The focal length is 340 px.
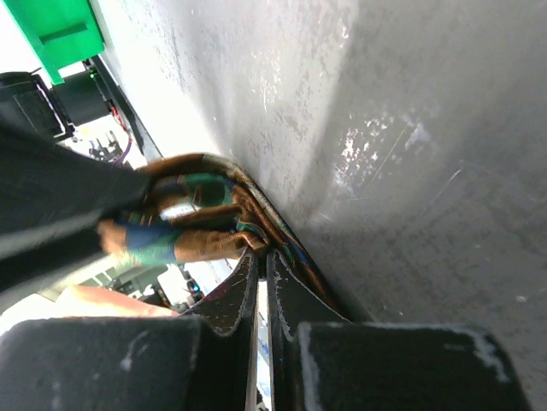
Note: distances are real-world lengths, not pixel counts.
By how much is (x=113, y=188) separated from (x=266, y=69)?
2.87 inches

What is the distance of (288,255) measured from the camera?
0.129 m

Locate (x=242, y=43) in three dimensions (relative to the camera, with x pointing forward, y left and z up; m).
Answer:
(0.094, 0.009, 0.047)

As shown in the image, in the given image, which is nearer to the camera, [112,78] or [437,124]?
[437,124]

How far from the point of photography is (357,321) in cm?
11.6

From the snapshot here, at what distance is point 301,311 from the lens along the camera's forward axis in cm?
8.0

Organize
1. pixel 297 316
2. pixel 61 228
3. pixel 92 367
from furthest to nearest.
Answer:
1. pixel 61 228
2. pixel 297 316
3. pixel 92 367

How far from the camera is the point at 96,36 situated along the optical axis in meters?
0.321

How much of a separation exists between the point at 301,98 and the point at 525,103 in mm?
50

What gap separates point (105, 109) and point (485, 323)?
1.654ft

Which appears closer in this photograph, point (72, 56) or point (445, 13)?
point (445, 13)

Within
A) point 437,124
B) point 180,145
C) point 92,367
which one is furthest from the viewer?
point 180,145

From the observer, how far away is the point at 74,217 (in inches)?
4.62

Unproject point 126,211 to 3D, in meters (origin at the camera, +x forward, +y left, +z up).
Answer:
(0.131, 0.058, -0.001)

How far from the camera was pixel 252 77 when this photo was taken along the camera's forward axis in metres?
0.099

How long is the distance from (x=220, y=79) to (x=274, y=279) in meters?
0.073

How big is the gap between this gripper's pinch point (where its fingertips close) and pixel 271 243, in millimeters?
16

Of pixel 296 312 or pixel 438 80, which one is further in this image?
pixel 296 312

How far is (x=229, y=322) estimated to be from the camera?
0.072m

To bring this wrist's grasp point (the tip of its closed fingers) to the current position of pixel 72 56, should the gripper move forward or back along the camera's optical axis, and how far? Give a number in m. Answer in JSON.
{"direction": "forward", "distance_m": 0.174}

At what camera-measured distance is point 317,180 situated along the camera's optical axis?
0.094 metres

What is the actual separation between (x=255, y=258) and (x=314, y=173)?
0.158ft

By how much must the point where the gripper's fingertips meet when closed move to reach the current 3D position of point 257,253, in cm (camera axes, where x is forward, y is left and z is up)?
(-1.8, 0.2, 0.3)

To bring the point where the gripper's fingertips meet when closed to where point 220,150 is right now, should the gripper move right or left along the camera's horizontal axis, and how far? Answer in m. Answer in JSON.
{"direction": "left", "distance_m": 0.022}

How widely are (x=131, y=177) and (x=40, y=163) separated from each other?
3.2 centimetres

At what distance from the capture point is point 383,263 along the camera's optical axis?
0.085m

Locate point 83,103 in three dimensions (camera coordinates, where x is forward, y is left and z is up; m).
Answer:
(0.436, 0.250, 0.138)
